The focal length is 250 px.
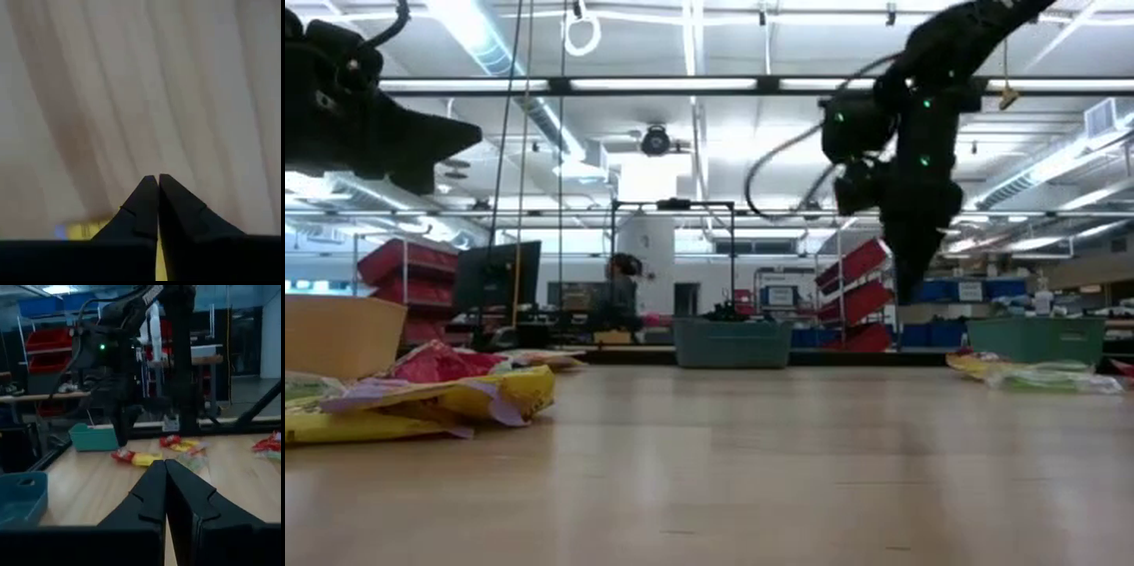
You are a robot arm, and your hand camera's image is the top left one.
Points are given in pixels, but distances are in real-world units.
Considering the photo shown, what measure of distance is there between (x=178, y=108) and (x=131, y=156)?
4.8 centimetres

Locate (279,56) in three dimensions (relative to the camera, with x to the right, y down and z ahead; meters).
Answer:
(0.094, -0.057, 0.179)

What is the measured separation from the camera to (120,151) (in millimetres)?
182

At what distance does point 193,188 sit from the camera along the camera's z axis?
0.189 metres

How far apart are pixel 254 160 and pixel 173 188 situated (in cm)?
12.1

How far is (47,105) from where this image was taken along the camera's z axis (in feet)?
0.576

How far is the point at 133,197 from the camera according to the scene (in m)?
0.081

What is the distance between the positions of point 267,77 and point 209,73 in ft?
0.134

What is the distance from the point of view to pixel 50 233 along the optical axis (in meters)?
0.188

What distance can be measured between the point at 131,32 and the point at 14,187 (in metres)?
0.139

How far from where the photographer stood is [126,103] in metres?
0.178

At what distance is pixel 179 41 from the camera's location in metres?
0.174

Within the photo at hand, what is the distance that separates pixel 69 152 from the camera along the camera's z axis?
0.181 m

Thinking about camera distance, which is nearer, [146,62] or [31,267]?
[31,267]

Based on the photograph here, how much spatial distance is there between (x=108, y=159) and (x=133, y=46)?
0.264 feet

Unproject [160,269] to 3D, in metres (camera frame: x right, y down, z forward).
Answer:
(0.014, 0.096, 0.188)

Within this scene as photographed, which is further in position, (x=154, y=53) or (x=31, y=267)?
(x=154, y=53)

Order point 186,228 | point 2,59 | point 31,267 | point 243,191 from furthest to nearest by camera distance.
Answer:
1. point 243,191
2. point 2,59
3. point 186,228
4. point 31,267

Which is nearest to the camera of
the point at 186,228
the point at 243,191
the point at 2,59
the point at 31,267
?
the point at 31,267

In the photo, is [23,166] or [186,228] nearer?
[186,228]

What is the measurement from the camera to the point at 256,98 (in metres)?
0.182

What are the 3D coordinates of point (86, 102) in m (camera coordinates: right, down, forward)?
(-0.038, -0.027, 0.177)

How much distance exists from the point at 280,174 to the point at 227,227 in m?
0.150
